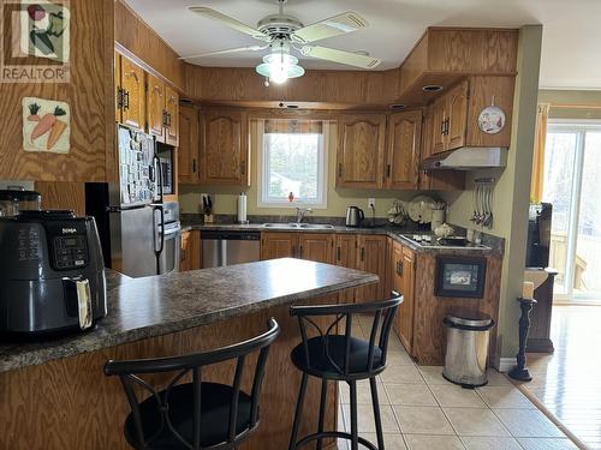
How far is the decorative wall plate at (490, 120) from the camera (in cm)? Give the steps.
Endpoints: (491, 105), (491, 134)
True span ~ 22.2 cm
Span in the image = 134 - 105 = 29 px
Focal length ~ 420 px
Distance from the camera = focal length * true span / span in the image = 420 * 22.2 / 29 = 321.5 cm
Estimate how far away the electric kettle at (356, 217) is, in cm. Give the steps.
Endpoints: (354, 206), (354, 226)
True span ~ 23.5 cm
Span in the image = 226 - 206 = 20 px
Distance from the camera = focal length * true span / span in the image = 420 * 23.5 / 20 = 493.5 cm
